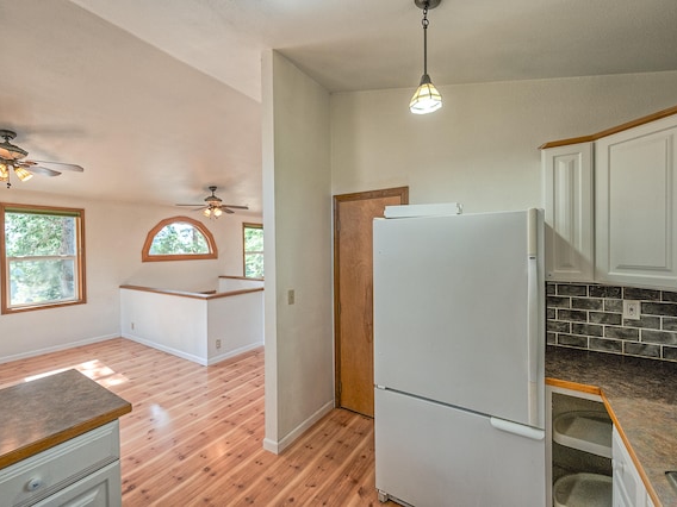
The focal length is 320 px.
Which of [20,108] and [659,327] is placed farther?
[20,108]

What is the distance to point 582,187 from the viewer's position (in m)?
1.76

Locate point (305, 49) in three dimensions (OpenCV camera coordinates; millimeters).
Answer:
(-217, -1317, 2083)

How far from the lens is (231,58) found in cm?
217

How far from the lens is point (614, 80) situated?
1976mm

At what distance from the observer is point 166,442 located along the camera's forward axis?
7.82ft

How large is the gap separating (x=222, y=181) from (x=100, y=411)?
166 inches

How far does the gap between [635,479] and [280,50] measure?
8.67 ft

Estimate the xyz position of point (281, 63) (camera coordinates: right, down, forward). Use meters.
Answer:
(-0.39, -1.31, 2.21)

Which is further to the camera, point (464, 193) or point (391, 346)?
point (464, 193)

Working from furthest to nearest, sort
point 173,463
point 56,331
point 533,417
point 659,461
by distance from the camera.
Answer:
point 56,331 → point 173,463 → point 533,417 → point 659,461

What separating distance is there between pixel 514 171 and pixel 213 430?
9.62 feet

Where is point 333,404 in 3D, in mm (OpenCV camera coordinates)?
(-56, 1345, 2900)

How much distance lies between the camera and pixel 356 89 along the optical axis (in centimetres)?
270

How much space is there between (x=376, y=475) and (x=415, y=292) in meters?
1.11

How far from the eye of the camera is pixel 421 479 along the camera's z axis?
175 cm

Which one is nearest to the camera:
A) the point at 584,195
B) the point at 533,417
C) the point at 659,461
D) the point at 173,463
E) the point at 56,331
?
the point at 659,461

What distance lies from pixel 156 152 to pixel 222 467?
10.5 feet

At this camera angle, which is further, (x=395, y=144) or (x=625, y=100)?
(x=395, y=144)

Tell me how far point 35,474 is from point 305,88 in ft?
8.48

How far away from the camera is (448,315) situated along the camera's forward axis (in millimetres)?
1632

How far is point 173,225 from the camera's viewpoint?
615 cm

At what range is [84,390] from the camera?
4.21 feet
